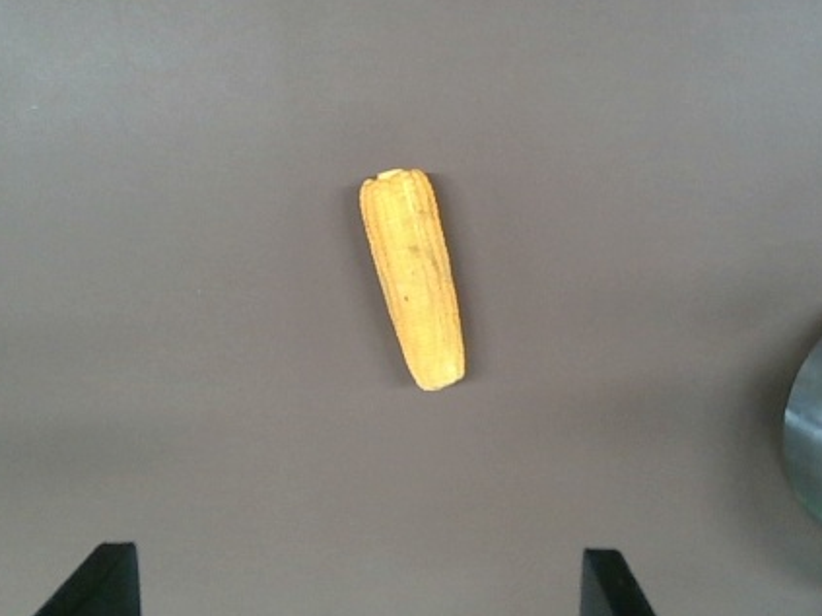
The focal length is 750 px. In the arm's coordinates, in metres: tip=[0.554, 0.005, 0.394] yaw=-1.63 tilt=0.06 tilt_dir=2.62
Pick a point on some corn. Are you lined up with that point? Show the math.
Corn: at (414, 276)
Going straight down, the gripper lands at: (409, 291)
Offset right in the image ≈ 0.003 m
Offset up in the image ≈ 0.010 m
Image right, in the arm's axes = (cos(yaw), sin(yaw)) = (cos(-1.63), sin(-1.63)) = (-0.059, -0.998)
Image up, in the arm's axes = (-sin(yaw), cos(yaw)) = (0.998, -0.059)
Move = offset right × image right + offset up × image up = 0.003 × (-0.059, -0.998) + 0.010 × (0.998, -0.059) = (0.010, -0.004) m
Target = tip + move = (0.554, 0.005) + (0.010, -0.004) = (0.564, 0.001) m
Distance to move = √(0.010² + (-0.004)²) = 0.011 m
Lined up (within 0.02 m)? 0.011 < 0.02, so yes
